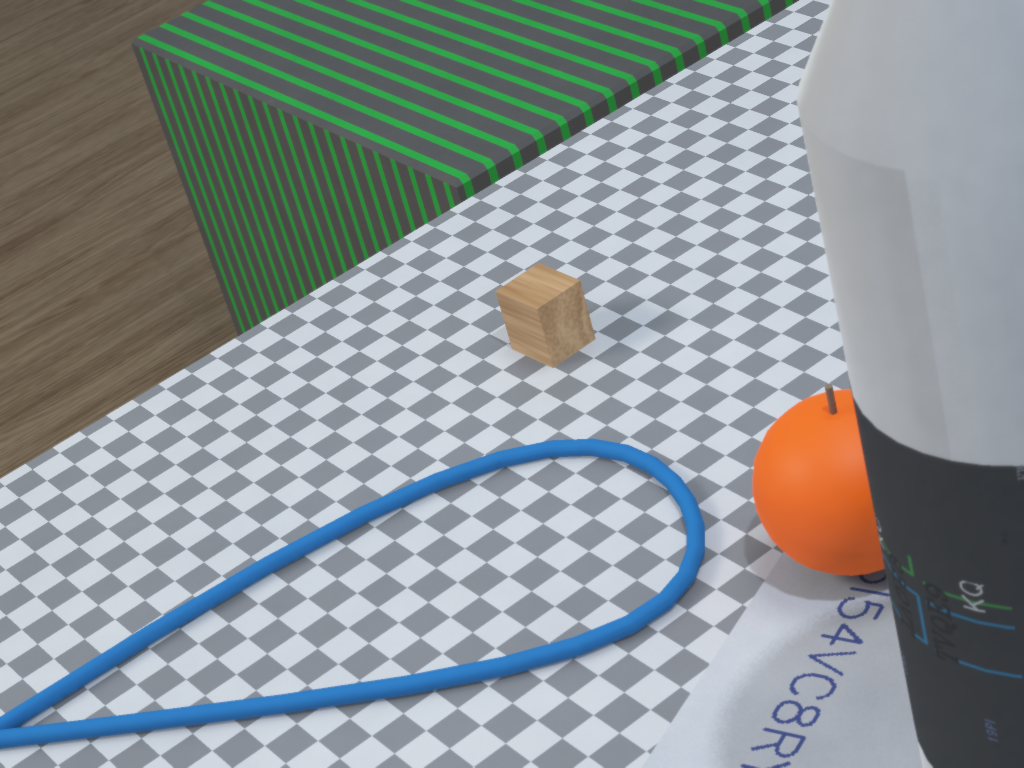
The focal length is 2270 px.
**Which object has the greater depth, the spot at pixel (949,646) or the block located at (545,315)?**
Looking at the spot at pixel (949,646) and the block located at (545,315), the one further back is the block located at (545,315).

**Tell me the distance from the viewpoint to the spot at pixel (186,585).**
The z-distance from the camera to the spot at pixel (186,585) is 81.4 cm.

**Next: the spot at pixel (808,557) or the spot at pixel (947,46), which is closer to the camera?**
The nearer to the camera, of the spot at pixel (808,557) and the spot at pixel (947,46), is the spot at pixel (947,46).

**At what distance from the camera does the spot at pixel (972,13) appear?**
In this image, the depth of the spot at pixel (972,13) is roughly 46.3 cm.

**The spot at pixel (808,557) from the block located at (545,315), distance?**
The spot at pixel (808,557) and the block located at (545,315) are 18.7 cm apart.

